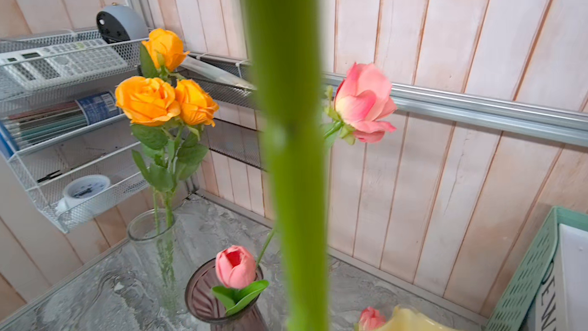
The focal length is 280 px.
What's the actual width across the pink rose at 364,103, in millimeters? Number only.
56
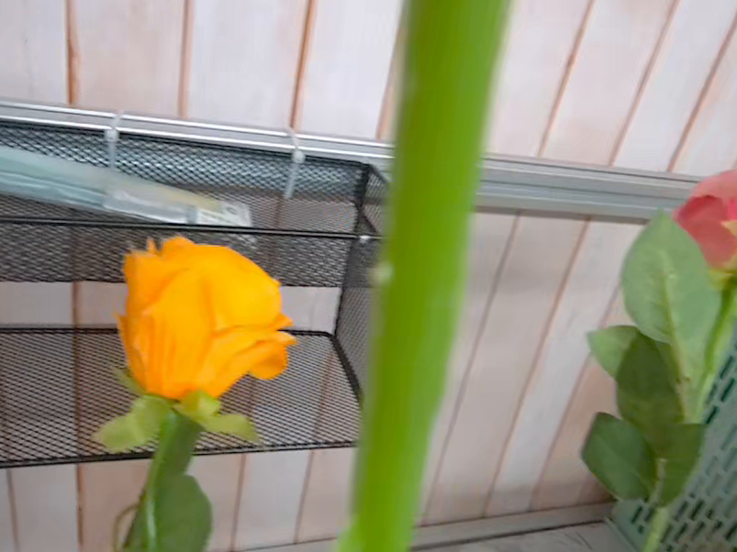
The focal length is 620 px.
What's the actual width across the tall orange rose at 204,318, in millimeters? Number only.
59
